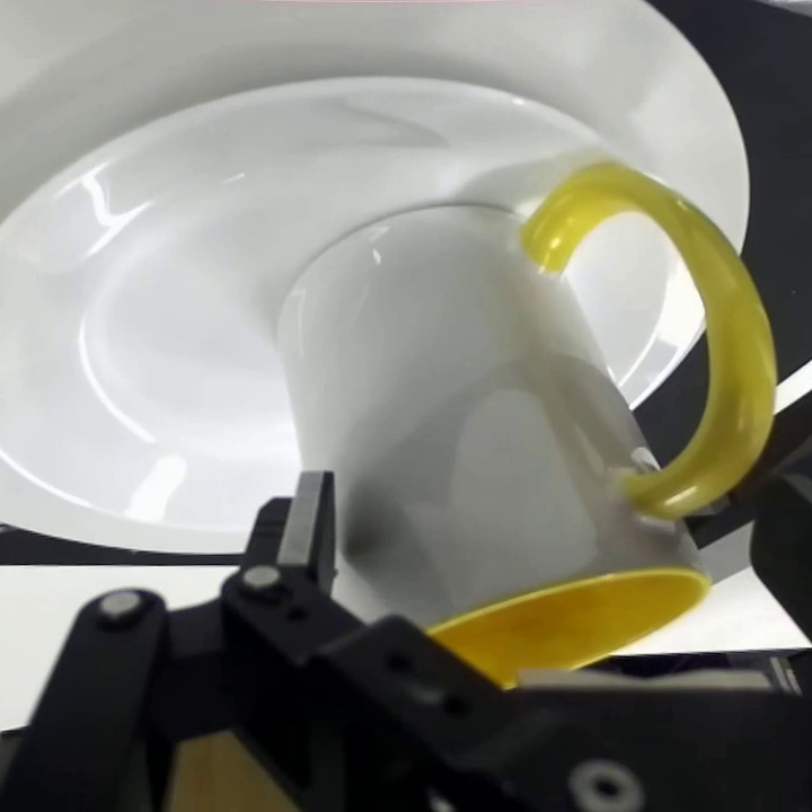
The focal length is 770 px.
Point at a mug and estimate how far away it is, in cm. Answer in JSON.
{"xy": [514, 539], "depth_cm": 14.4}
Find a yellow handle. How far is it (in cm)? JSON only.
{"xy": [609, 190], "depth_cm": 16.3}
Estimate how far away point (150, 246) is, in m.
0.178
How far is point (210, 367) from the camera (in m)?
0.223
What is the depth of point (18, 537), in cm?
31.9
